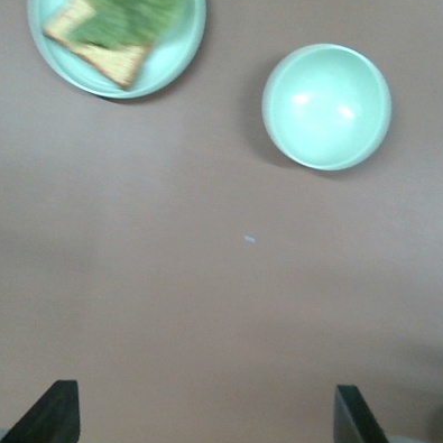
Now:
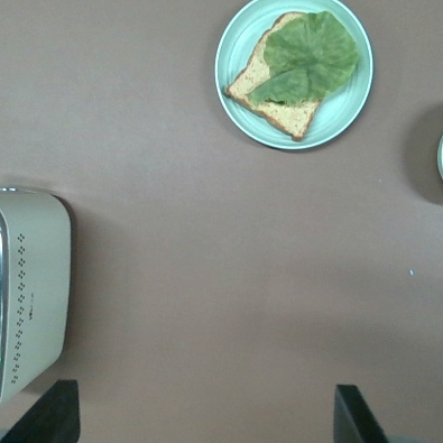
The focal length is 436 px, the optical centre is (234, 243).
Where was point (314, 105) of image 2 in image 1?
[140, 50]
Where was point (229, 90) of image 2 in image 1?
[47, 29]
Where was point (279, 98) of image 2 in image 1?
[96, 38]
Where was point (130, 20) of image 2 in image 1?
out of view
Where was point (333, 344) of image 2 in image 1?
[166, 312]
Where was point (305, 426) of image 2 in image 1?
[137, 399]
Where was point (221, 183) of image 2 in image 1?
[45, 133]
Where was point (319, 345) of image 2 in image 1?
[150, 313]
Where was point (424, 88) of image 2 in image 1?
[263, 37]
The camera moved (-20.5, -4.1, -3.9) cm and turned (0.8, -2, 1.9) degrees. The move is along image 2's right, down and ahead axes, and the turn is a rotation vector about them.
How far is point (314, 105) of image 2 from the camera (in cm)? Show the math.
In image 1: (140, 50)
Lens distortion: small
With the camera's turn undone = (140, 50) rotated by (-0.8, 2, -1.9) degrees = (150, 61)
Parallax in x = 150 − 314 = -164 px
Pixels from centre = 150 − 234 = -84 px
Depth = (focal length × move right − pixels from centre × move ahead) / parallax = (436 × (-20.5) − (-84) × (-3.9)) / (-164) = (-8938 − 327.6) / (-164) = -9265.6 / (-164) = 56.5 cm
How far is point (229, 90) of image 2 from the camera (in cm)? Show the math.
In image 1: (47, 29)
Lens distortion: small
With the camera's turn undone = (47, 29) rotated by (-0.8, 2, -1.9) degrees = (59, 45)
Parallax in x = 59 − 229 = -170 px
Pixels from centre = 59 − 234 = -175 px
Depth = (focal length × move right − pixels from centre × move ahead) / parallax = (436 × (-20.5) − (-175) × (-3.9)) / (-170) = (-8938 − 682.5) / (-170) = -9620.5 / (-170) = 56.6 cm
